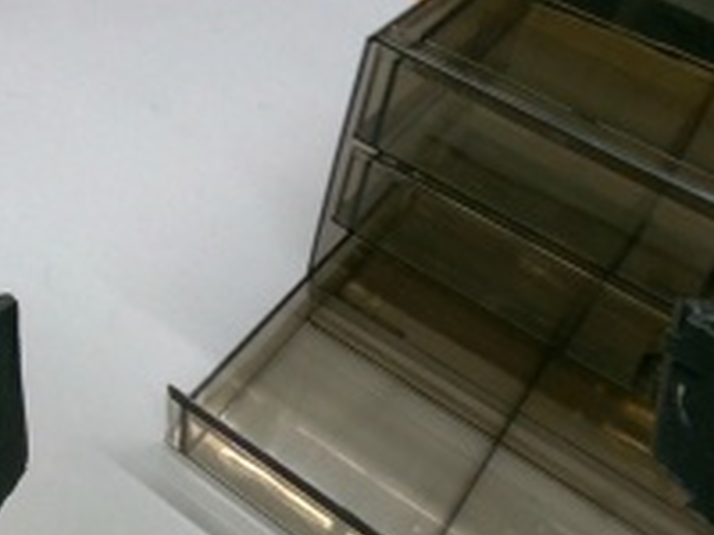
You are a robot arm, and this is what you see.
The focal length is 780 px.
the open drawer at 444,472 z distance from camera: 0.236 m
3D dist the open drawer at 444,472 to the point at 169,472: 0.082 m
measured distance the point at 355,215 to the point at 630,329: 0.084 m
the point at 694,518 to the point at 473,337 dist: 0.086 m
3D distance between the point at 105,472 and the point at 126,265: 0.081 m
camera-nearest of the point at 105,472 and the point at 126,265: The point at 105,472
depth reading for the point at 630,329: 0.214 m
